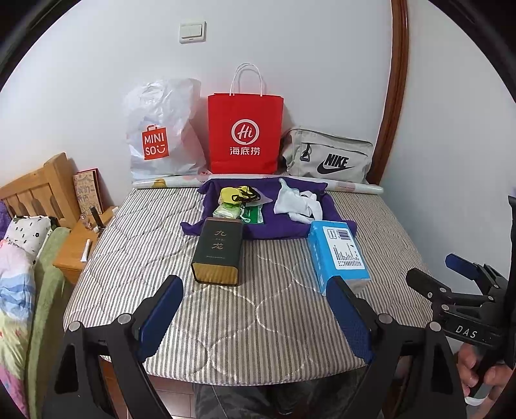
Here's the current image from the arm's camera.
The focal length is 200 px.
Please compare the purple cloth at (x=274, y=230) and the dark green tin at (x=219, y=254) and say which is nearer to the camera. Of the purple cloth at (x=274, y=230) and the dark green tin at (x=219, y=254), the one in front from the camera's view is the dark green tin.
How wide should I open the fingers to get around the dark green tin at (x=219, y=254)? The dark green tin at (x=219, y=254) measures 0.078 meters across.
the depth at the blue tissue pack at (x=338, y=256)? Measured from the camera, the blue tissue pack at (x=338, y=256) is 0.340 meters away.
